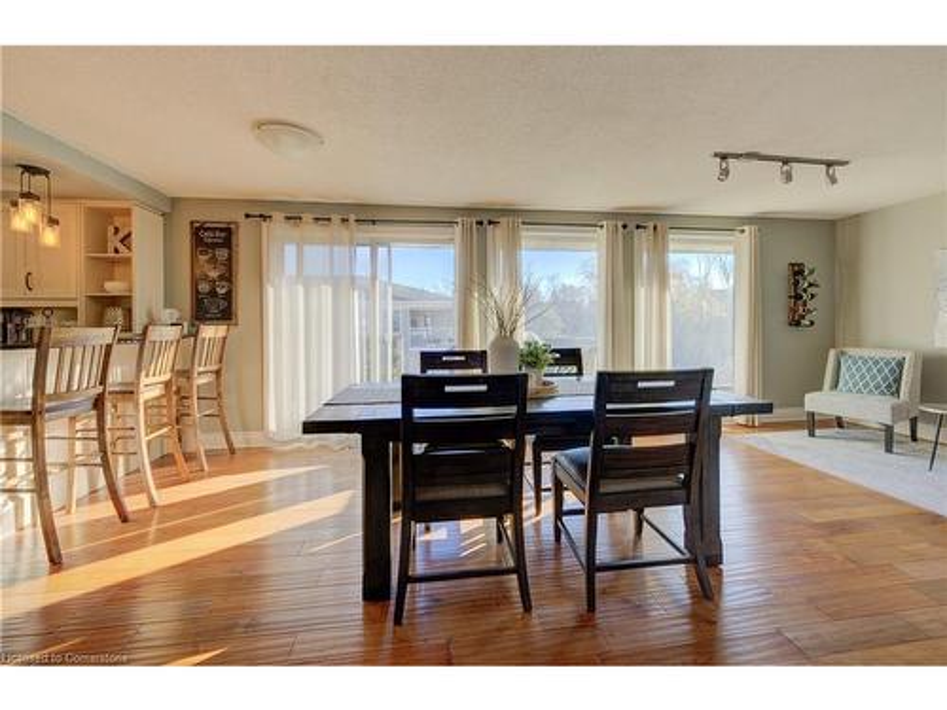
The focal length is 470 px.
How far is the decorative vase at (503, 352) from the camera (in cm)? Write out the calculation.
Edges: (503, 335), (503, 374)
Physical span ≈ 19.5 cm
Apparent span = 374 - 335 = 39 px
Depth = focal length · physical span / apparent span = 470 · 19.5 / 39 = 235.0 cm
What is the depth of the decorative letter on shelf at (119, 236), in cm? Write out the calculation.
Edges: (119, 218), (119, 255)
Physical span ≈ 29.7 cm
Apparent span = 255 - 218 = 37 px
Depth = focal length · physical span / apparent span = 470 · 29.7 / 37 = 377.3 cm
